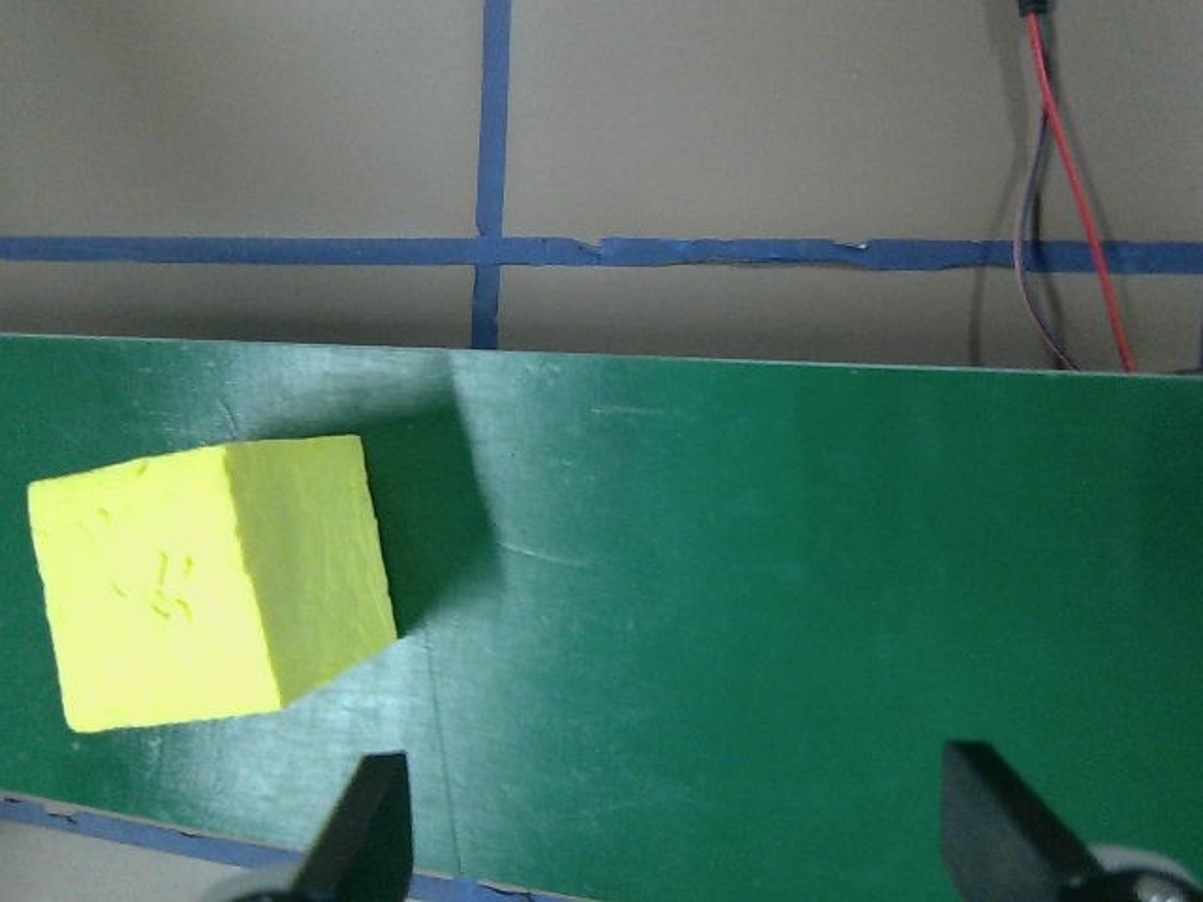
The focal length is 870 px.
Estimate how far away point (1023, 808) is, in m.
0.12
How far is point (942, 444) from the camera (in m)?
0.21
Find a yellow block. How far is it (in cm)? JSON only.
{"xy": [207, 581], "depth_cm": 19.9}
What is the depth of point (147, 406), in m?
0.26
